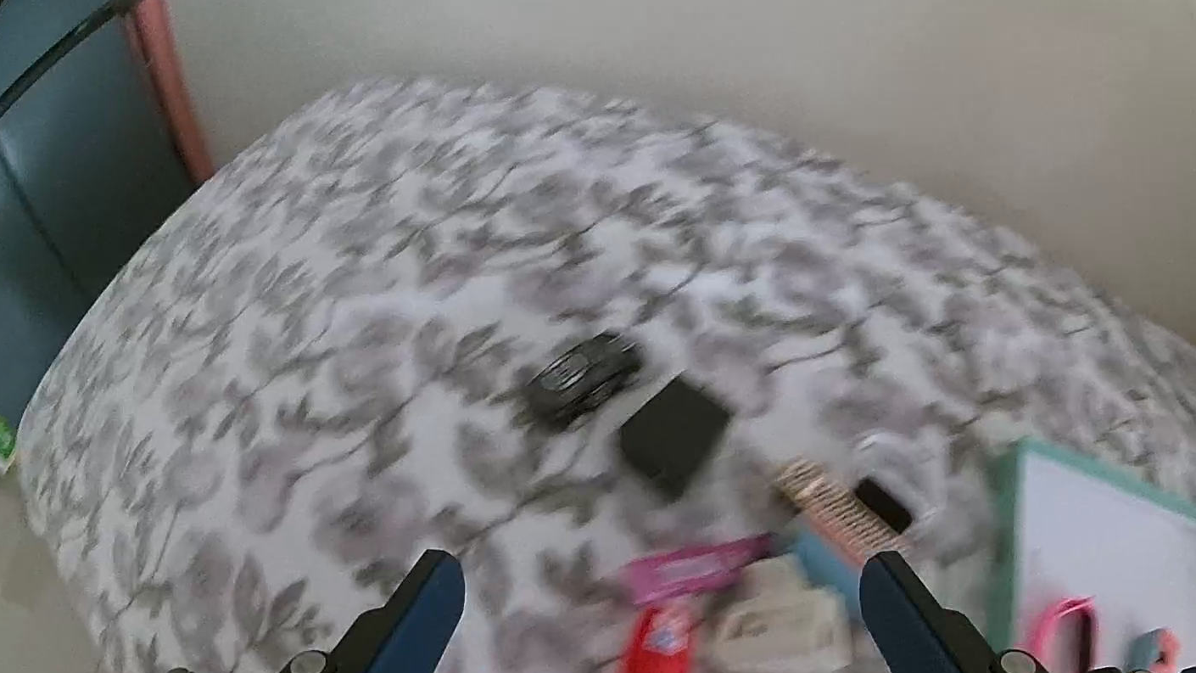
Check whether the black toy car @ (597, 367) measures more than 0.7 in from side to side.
Yes
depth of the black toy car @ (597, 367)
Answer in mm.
273 mm
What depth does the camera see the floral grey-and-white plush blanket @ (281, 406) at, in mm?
277 mm
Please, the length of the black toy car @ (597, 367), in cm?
7.0 cm
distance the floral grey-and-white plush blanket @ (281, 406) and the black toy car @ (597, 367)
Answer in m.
0.216 m
